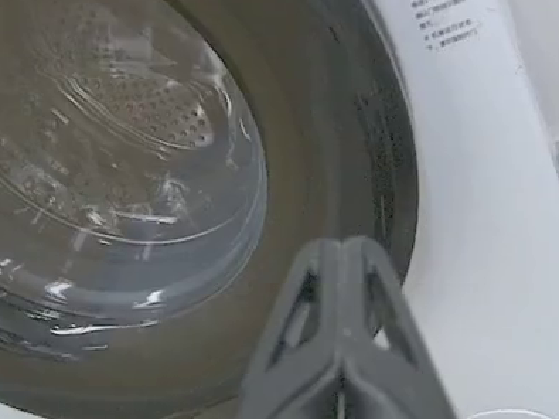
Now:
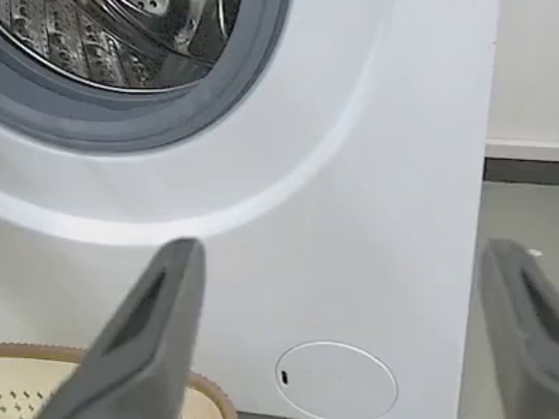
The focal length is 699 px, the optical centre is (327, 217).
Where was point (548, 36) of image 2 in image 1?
out of view
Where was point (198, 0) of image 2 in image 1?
[231, 118]
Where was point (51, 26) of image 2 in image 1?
[117, 200]
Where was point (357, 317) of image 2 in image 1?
[498, 378]
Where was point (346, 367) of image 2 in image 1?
out of view
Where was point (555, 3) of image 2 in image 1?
out of view
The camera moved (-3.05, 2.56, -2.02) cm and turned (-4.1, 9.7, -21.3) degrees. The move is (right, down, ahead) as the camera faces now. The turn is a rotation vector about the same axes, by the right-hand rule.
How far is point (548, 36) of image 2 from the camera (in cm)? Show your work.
In image 1: out of view, so can't triangulate
Estimated depth ≈ 92.3 cm
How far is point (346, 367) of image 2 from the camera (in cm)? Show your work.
In image 1: out of view, so can't triangulate
Estimated depth ≈ 62.2 cm
